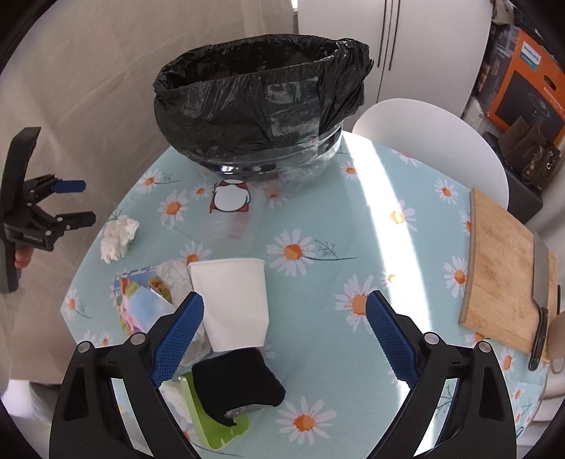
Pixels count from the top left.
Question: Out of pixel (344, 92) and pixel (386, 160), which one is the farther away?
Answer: It's pixel (386, 160).

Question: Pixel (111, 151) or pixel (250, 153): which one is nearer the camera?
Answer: Pixel (250, 153) is closer to the camera.

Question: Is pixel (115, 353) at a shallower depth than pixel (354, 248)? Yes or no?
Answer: yes

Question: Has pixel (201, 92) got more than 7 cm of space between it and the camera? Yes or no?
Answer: yes

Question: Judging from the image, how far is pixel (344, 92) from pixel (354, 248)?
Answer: Just about 18.2 cm.

